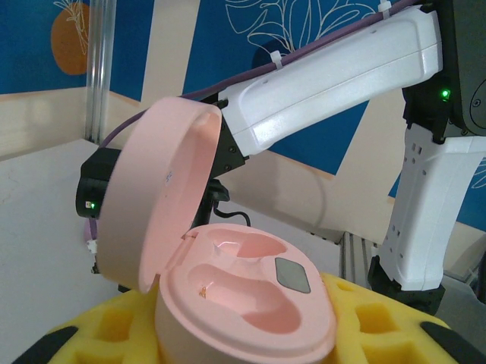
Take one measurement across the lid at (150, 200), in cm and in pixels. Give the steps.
True span ≈ 4.1 cm
Edge pixels: (120, 282), (189, 100)
Apparent span = √((189 − 120)² + (282 − 100)²) = 195 px
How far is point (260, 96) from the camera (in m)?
0.241
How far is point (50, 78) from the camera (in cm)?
66.6
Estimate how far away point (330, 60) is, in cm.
23.6
